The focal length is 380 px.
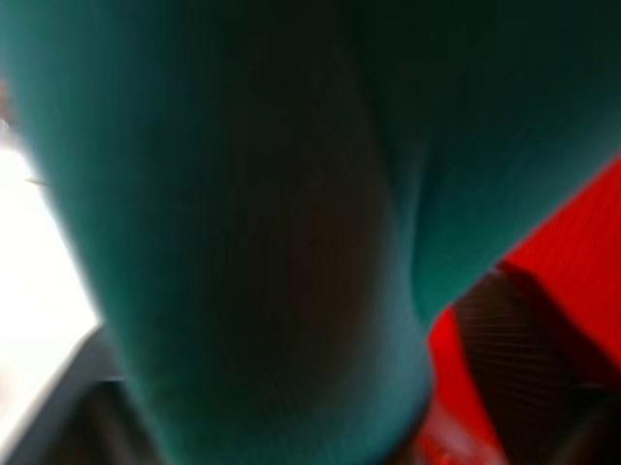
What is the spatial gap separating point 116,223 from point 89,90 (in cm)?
1.9

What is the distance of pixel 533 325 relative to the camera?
65 mm

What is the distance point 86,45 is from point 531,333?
0.252 ft

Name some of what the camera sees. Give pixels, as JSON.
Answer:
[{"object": "teal strap", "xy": [273, 241]}]

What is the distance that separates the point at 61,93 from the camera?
0.044 meters

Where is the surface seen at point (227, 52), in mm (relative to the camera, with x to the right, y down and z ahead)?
(-11, -24, 52)

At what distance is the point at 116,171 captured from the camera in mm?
52

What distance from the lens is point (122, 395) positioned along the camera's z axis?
0.202 ft

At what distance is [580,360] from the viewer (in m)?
0.059

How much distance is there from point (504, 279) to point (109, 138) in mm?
70

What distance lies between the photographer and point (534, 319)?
0.065 m

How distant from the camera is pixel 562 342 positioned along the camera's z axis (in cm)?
6.2

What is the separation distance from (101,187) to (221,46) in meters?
0.025

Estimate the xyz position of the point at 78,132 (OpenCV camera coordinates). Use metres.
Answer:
(-0.028, -0.013, 0.047)

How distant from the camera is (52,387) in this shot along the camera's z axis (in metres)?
0.062
